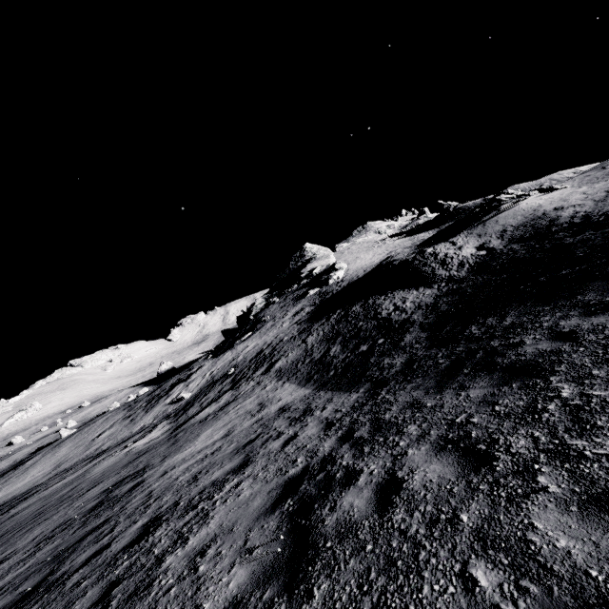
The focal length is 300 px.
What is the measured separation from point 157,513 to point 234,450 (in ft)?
8.12

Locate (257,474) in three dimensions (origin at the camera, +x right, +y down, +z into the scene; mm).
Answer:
(-934, 3369, 6039)

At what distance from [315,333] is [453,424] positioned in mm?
17677

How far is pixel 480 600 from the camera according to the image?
191 cm

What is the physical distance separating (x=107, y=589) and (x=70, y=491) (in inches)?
467

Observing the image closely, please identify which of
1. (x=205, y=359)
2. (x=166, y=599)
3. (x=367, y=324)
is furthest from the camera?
(x=205, y=359)

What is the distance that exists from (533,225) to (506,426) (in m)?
18.4

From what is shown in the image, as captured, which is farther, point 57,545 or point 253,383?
point 253,383

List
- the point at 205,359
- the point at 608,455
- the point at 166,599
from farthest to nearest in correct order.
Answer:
the point at 205,359 > the point at 166,599 > the point at 608,455

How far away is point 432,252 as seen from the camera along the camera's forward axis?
2195cm

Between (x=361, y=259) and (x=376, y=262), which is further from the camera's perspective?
(x=361, y=259)

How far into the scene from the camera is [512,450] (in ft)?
10.2

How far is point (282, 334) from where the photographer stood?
94.0 ft

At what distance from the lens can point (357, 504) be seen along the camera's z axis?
354 cm

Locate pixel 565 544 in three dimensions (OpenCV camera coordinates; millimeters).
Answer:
(1703, 1567, 1985)

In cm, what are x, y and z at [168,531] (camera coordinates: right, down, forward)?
(-232, 388, 521)

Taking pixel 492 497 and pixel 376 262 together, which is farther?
pixel 376 262

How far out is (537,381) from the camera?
427 cm

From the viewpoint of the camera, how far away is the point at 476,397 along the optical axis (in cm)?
474

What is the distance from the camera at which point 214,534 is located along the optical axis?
4449 mm

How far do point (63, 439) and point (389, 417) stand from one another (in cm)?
4456

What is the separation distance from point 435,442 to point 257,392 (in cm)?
1274

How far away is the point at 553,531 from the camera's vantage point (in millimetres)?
2105
